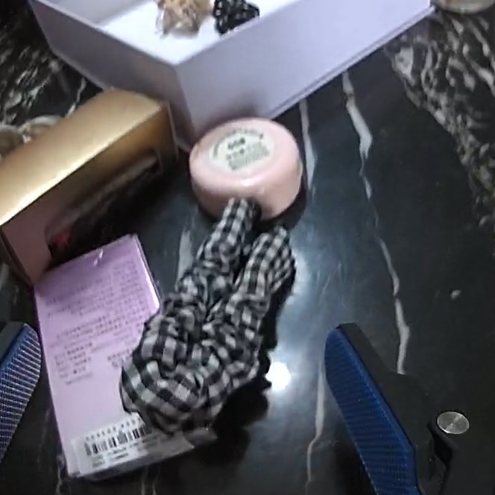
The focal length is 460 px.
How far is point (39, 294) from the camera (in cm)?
18.4
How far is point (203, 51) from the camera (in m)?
0.196
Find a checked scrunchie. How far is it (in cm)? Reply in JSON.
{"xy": [215, 328], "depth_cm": 13.8}
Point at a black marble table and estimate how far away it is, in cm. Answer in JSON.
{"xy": [453, 216], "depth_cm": 17.4}
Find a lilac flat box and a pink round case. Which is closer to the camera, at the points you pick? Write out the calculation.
Lilac flat box: pixel (95, 343), depth ≈ 16.2 cm
Pink round case: pixel (248, 160), depth ≈ 19.5 cm
Depths: 16.2 < 19.5
Closer: lilac flat box
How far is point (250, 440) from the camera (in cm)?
13.9
